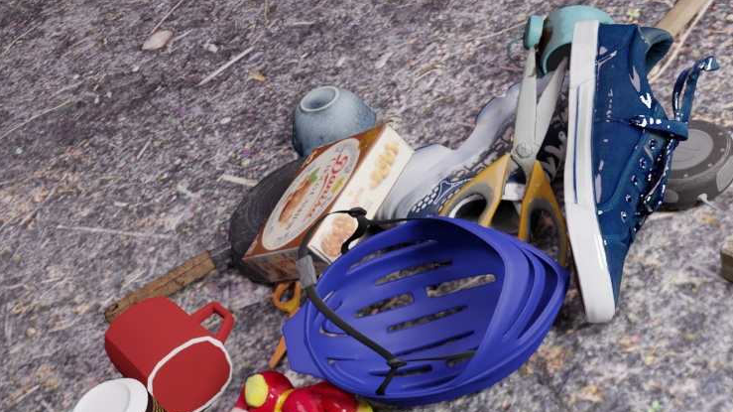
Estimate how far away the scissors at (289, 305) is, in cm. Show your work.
Edges: (280, 283), (277, 366)
Actual size across the line of sight ≈ 8.2 cm
Apparent size = sqrt((280 - 277)^2 + (366 - 283)^2) = 83 px
Focal length ≈ 910 px
Distance = focal length * actual size / apparent size = 910 * 8.2 / 83 = 89.9 cm
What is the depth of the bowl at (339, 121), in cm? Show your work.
Edges: (292, 146), (373, 110)
Actual size across the line of sight ≈ 10.6 cm
Apparent size = sqrt((373 - 292)^2 + (146 - 110)^2) = 89 px
Distance = focal length * actual size / apparent size = 910 * 10.6 / 89 = 108.4 cm
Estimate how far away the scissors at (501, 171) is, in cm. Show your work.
Edges: (563, 57), (563, 267)
Actual size across the line of sight ≈ 19.2 cm
Apparent size = 267 - 57 = 210 px
Distance = focal length * actual size / apparent size = 910 * 19.2 / 210 = 83.2 cm
